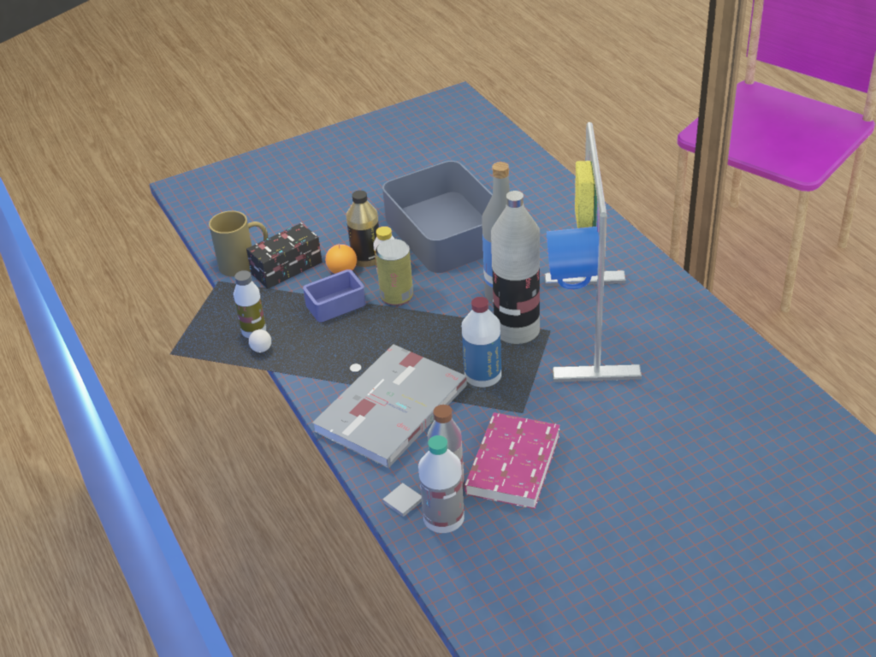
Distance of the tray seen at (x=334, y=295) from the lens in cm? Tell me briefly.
The camera is separated from the tray seen at (x=334, y=295) by 246 cm.
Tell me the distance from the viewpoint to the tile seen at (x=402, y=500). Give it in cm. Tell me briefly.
The range from the camera to the tile seen at (x=402, y=500) is 204 cm.
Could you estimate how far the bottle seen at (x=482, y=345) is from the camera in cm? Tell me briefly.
Along the camera's viewing axis, the bottle seen at (x=482, y=345) is 218 cm out.
